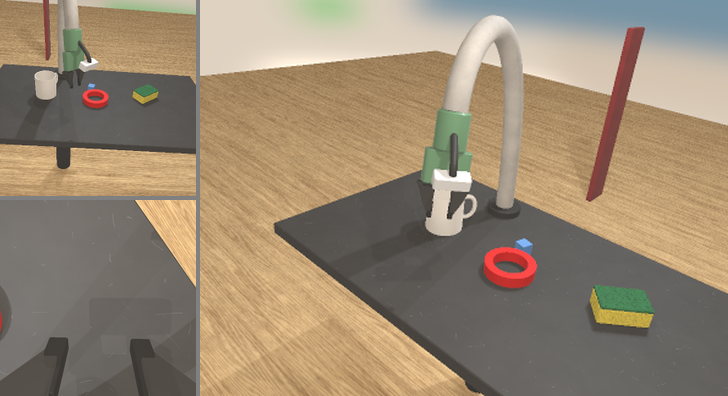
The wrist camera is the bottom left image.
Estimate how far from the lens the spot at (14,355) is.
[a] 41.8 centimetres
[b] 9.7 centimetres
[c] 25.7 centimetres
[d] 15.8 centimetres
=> [c]
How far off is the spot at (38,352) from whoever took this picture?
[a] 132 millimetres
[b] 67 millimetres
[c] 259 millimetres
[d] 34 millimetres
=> [c]
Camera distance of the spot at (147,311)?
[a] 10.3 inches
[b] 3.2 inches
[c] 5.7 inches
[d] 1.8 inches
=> [a]
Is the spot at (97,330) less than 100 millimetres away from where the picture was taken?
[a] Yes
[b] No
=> [b]
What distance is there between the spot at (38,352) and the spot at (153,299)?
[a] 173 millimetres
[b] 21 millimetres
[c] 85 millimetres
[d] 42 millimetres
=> [a]
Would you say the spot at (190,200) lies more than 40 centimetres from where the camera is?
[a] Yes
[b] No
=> [a]
